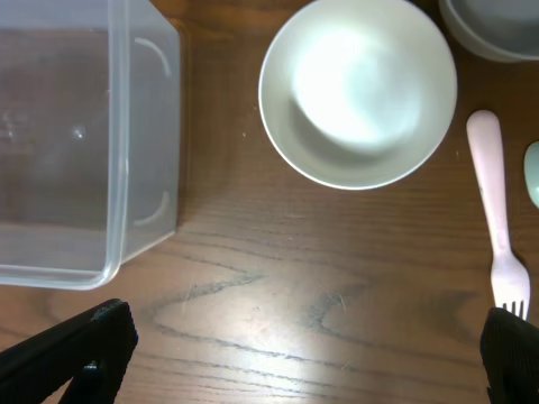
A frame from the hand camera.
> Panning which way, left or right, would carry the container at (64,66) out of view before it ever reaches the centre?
right
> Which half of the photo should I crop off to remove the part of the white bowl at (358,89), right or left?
right
